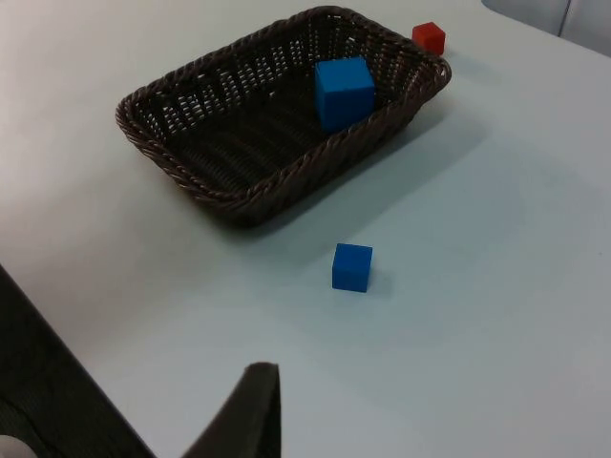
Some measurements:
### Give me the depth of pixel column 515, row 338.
Around 44.4 cm

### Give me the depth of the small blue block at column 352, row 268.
Around 45.9 cm

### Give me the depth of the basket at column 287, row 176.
Around 48.0 cm

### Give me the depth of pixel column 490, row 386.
Around 41.8 cm

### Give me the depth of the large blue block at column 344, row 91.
Around 55.2 cm

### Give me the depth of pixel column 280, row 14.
Around 77.9 cm

